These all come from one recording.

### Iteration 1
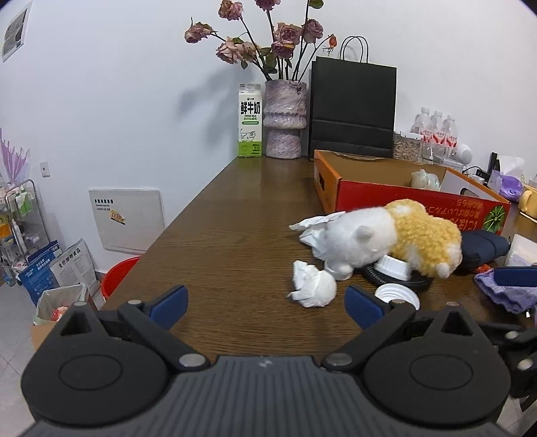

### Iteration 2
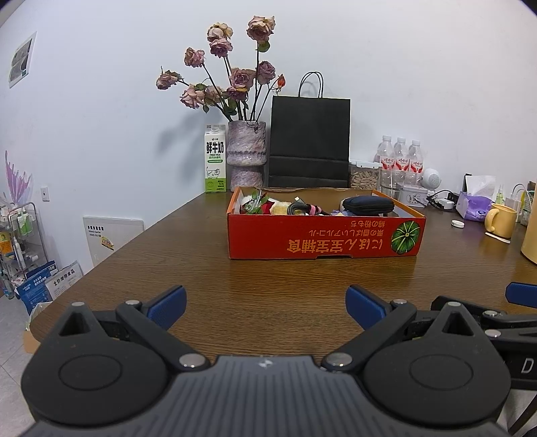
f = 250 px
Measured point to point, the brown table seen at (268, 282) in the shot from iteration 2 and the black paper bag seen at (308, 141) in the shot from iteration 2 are 568 millimetres apart.
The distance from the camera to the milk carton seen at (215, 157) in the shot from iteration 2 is 821 millimetres.
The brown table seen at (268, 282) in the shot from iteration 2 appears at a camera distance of 322 millimetres.
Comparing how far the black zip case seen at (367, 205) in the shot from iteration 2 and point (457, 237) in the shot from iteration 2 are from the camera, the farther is point (457, 237) in the shot from iteration 2.
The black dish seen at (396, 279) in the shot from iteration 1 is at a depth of 209 millimetres.
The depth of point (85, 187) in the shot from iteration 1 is 1000 millimetres.
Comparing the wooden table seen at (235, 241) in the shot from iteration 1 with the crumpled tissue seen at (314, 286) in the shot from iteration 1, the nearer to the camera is the crumpled tissue.
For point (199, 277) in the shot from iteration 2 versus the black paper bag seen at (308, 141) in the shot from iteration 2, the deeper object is the black paper bag seen at (308, 141) in the shot from iteration 2.
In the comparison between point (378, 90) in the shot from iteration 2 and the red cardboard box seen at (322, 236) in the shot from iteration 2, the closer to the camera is the red cardboard box seen at (322, 236) in the shot from iteration 2.
